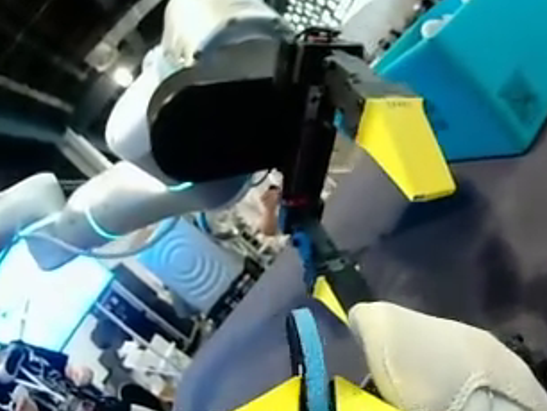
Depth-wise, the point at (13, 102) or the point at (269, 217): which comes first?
The point at (269, 217)
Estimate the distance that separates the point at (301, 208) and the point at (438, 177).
0.12 m
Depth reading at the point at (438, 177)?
0.12 m
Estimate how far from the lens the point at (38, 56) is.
4.27 m
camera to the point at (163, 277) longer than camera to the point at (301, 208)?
Yes
